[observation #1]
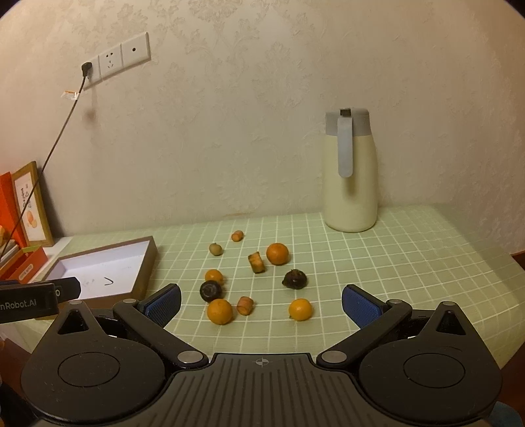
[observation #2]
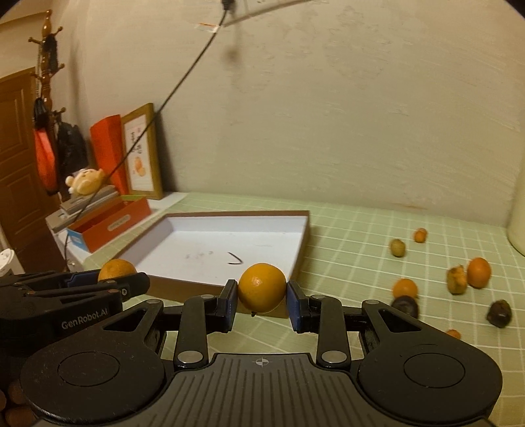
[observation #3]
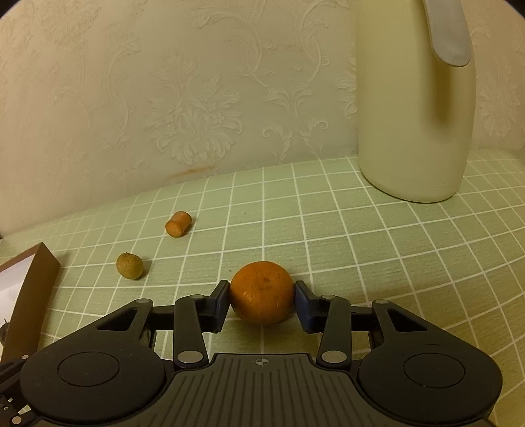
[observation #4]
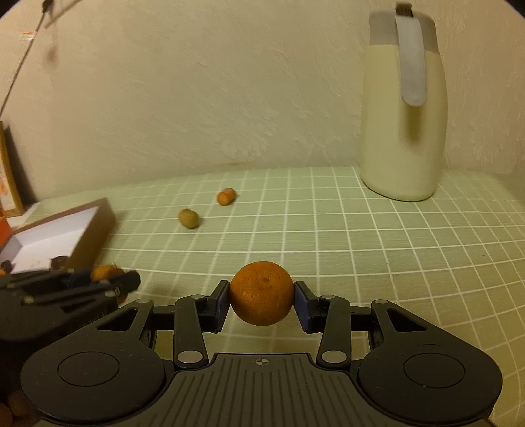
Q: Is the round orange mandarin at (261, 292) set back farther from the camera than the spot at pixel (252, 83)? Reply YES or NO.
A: NO
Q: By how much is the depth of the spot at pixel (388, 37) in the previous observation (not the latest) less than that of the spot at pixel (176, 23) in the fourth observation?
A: 6.6 inches
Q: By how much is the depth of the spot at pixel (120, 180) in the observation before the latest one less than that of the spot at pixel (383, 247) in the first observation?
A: 4.3 inches
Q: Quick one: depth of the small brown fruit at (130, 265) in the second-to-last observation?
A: around 8.0 inches
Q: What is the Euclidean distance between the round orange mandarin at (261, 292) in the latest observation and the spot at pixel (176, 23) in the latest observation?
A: around 17.7 inches
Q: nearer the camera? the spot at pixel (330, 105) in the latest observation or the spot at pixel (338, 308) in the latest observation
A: the spot at pixel (338, 308) in the latest observation
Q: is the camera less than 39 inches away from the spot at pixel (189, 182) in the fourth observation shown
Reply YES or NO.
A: YES
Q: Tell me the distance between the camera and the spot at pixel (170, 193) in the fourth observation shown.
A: around 16.3 inches
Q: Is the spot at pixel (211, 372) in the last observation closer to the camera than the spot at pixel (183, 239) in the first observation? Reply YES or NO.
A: YES
